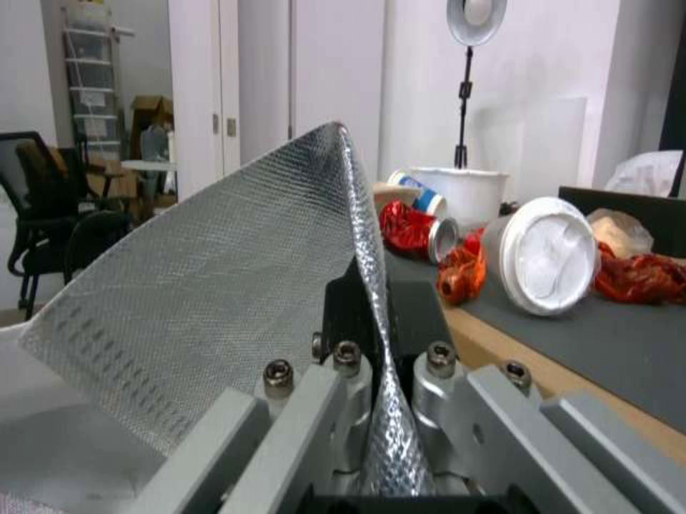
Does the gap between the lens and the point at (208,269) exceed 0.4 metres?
no

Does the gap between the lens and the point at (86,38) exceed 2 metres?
yes

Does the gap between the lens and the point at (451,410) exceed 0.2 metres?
no

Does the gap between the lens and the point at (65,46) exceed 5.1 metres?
no

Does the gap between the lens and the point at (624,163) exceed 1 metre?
no

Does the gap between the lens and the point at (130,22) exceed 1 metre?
yes

